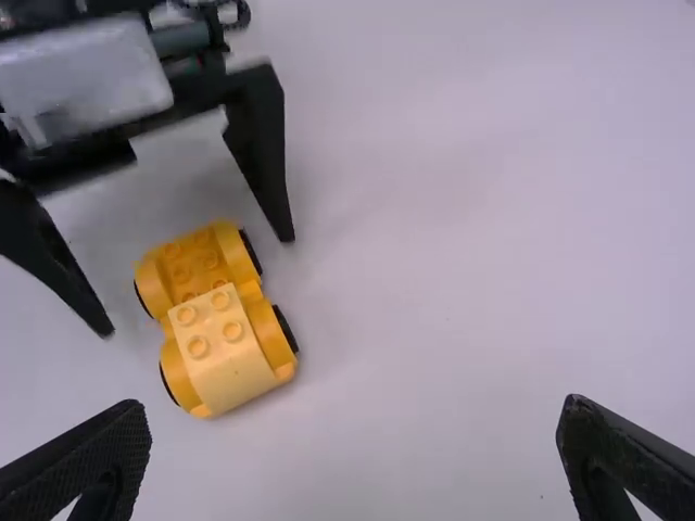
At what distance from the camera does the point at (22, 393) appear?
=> Somewhere near 21.5 cm.
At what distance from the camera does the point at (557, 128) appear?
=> Somewhere near 28.1 cm.
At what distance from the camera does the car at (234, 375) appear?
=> Somewhere near 18.8 cm.
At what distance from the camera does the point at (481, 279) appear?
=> Somewhere near 23.6 cm.
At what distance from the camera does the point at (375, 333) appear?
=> Somewhere near 22.5 cm.
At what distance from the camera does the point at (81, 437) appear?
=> Somewhere near 7.4 cm.
